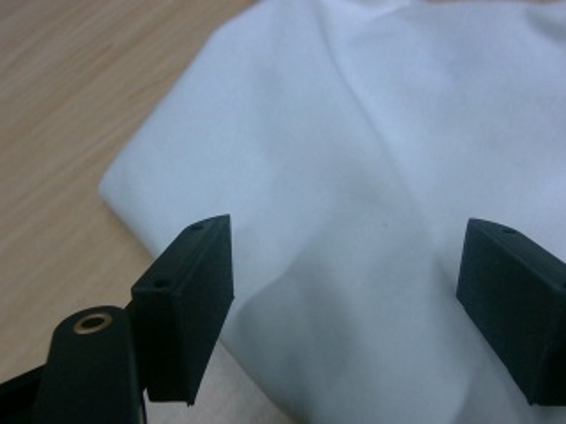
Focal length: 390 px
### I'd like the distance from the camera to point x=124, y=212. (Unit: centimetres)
I'd estimate 14.7 cm.

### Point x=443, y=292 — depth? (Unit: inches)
About 3.5 in.

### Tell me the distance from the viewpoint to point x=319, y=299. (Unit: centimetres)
Its depth is about 9.1 cm.

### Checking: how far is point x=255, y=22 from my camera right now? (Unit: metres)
Roughly 0.147 m.

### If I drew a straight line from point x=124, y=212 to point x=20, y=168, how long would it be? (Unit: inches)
Roughly 3.8 in.

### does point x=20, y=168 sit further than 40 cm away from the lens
No.

